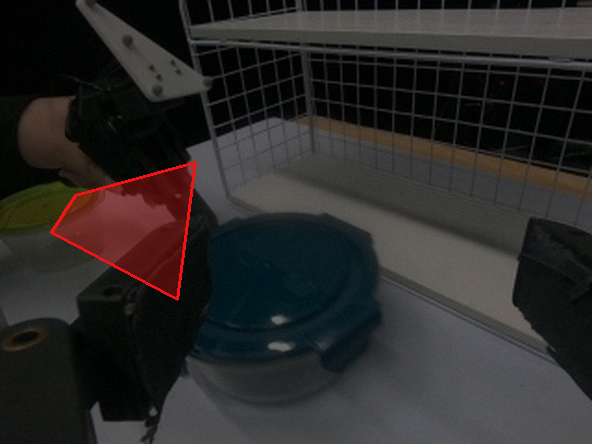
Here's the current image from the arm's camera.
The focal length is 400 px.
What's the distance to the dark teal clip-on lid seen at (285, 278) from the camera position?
~263 mm.
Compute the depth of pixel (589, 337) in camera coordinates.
~70 mm.
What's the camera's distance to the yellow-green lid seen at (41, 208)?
~410 mm.
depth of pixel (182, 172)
~336 mm.
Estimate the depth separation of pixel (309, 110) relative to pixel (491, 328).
~266 mm.
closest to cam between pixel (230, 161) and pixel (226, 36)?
Pixel (226, 36).
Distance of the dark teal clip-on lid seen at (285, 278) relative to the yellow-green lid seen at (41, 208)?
~288 mm.
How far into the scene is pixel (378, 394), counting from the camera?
~255 mm.
